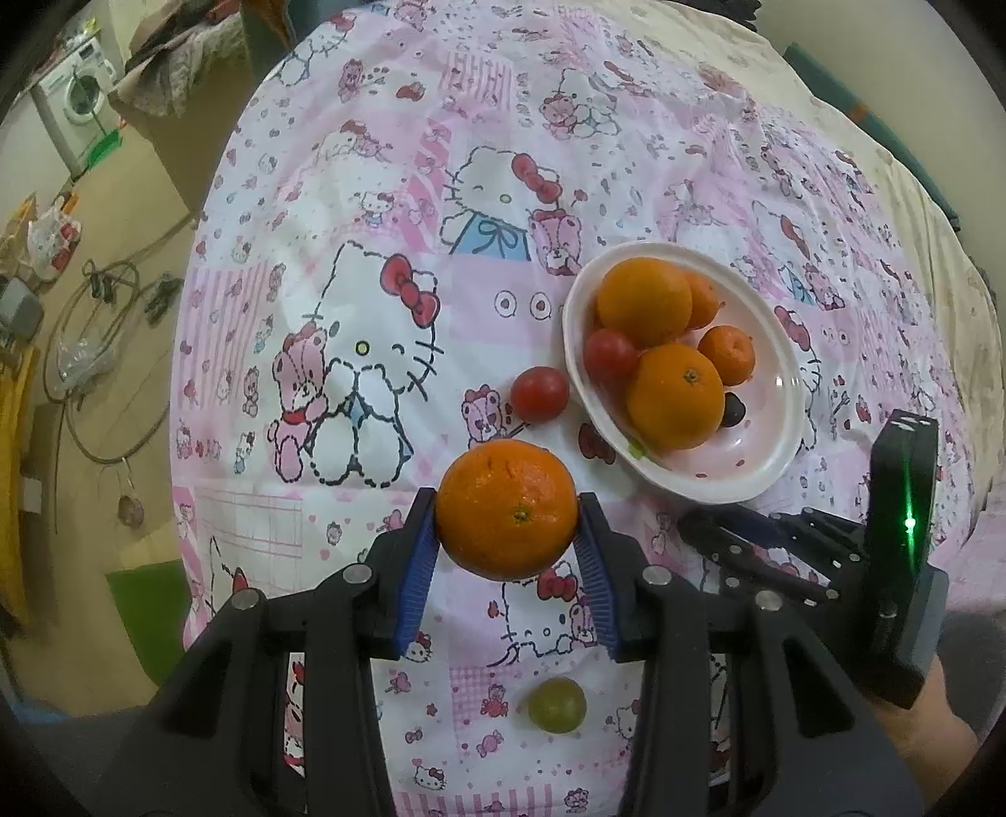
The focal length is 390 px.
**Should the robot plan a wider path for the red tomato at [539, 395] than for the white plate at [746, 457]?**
No

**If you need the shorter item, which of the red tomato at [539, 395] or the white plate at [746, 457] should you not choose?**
The white plate

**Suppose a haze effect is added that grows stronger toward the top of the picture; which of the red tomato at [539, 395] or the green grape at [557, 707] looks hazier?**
The red tomato

